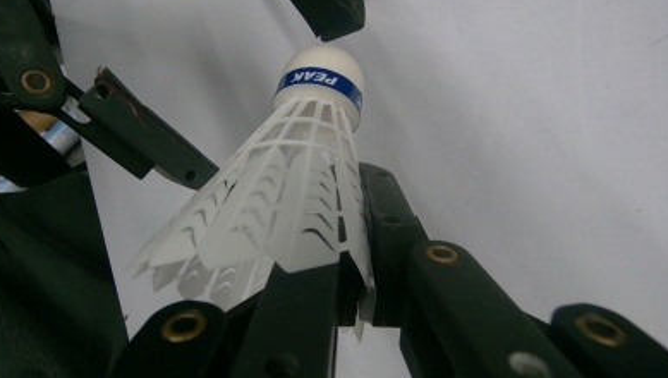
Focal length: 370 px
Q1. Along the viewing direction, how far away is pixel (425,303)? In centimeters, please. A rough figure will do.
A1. 6 cm

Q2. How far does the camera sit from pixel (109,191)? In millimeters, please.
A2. 187 mm

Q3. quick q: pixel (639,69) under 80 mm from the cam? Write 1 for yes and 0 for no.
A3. 0

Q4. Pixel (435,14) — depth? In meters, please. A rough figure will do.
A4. 0.20 m

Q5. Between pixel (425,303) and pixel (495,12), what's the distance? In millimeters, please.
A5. 184 mm

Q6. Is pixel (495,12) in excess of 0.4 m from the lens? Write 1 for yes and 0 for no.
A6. 0

